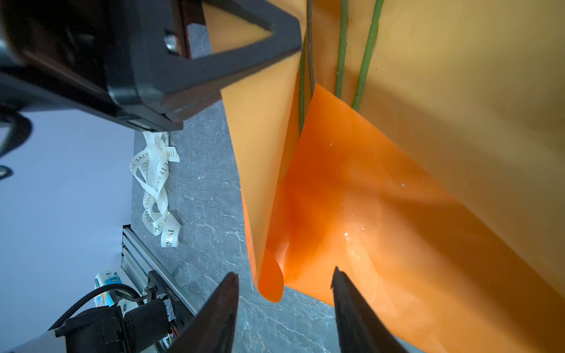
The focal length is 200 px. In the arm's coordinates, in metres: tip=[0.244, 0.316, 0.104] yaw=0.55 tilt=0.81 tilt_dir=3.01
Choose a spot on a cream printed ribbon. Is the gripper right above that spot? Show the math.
Cream printed ribbon: pixel (155, 183)
Going straight down, the gripper lands at: (348, 236)
Error right in the picture ≈ -0.381 m
Error up in the picture ≈ 0.029 m
Picture right, in the arm's axes = (cos(yaw), sin(yaw)) = (cos(0.55), sin(0.55)) = (0.853, 0.523)
Picture up, in the arm's axes = (-sin(yaw), cos(yaw)) = (-0.523, 0.853)
Move = error right × picture right + error up × picture up = -0.381 × (0.853, 0.523) + 0.029 × (-0.523, 0.853) = (-0.340, -0.175) m
Goal = tip + move = (0.244, 0.316) + (-0.340, -0.175) = (-0.096, 0.141) m
Length of the move = √((-0.340)² + (-0.175)²) = 0.382 m
Lined up (within 0.02 m)? 0.382 ≥ 0.02, so no
